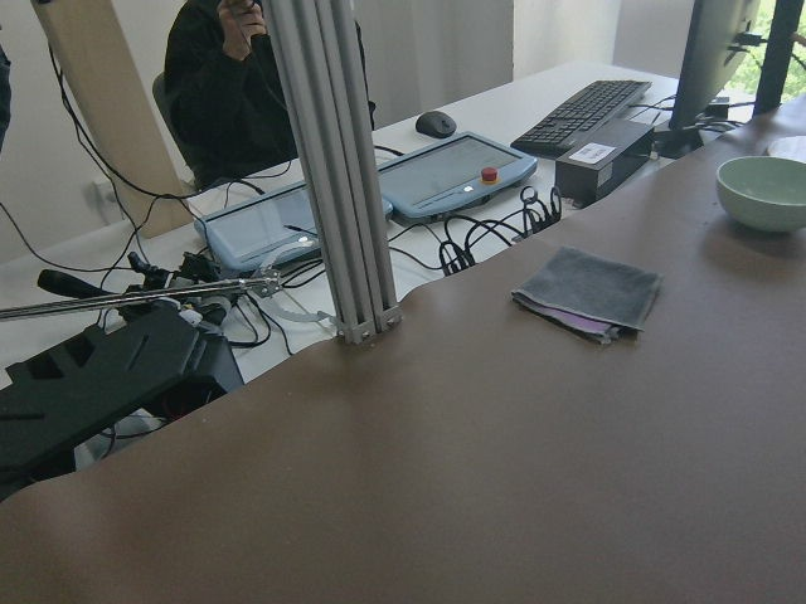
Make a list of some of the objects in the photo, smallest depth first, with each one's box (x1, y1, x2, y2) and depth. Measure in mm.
aluminum profile post: [263, 0, 400, 344]; 444 mm
black box: [0, 308, 243, 500]; 562 mm
gray folded cloth: [511, 247, 662, 344]; 632 mm
light green bowl: [717, 156, 806, 232]; 757 mm
white plate: [767, 136, 806, 162]; 883 mm
computer monitor: [656, 0, 759, 157]; 897 mm
black box: [555, 120, 654, 208]; 983 mm
black keyboard: [511, 81, 651, 159]; 1249 mm
black computer mouse: [416, 111, 456, 138]; 1302 mm

